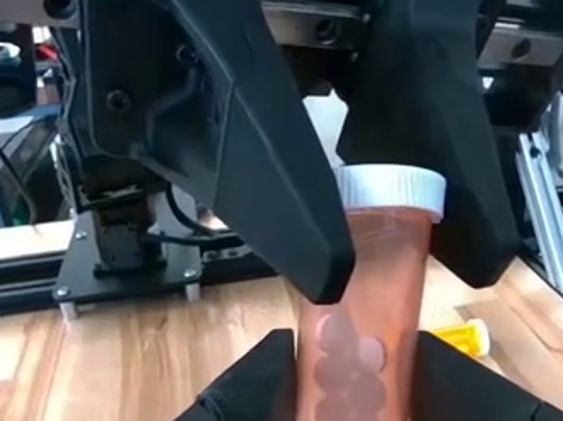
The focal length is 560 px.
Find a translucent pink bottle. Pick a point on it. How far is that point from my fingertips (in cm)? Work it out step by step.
Where the fingertips would meet: pixel (360, 358), depth ~ 11.0 cm
Translucent pink bottle: pixel (347, 397), depth ~ 9.6 cm
Ahead = object depth - fingertip depth = 9.6 - 11.0 = -1.4 cm
Right of the fingertips ~ -0.4 cm
Down from the fingertips ~ 0.5 cm
Total distance = sqrt(ahead**2 + right**2 + down**2) = sqrt((-1.4)**2 + (-0.4)**2 + 0.5**2) = 1.5 cm
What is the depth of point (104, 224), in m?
0.467
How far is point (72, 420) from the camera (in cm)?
36.9
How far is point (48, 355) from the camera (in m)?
0.429
